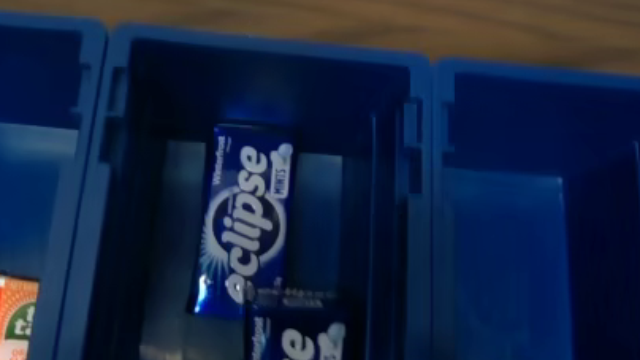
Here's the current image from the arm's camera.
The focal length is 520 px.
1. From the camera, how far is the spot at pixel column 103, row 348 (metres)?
0.144m
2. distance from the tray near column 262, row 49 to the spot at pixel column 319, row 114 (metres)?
0.044m
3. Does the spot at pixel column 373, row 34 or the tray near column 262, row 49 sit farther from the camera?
the spot at pixel column 373, row 34
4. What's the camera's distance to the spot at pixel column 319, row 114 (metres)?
0.198m
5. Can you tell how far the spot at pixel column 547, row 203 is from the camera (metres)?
0.249m
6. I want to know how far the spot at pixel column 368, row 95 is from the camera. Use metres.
0.185m
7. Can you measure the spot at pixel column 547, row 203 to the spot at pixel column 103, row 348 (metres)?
0.199m
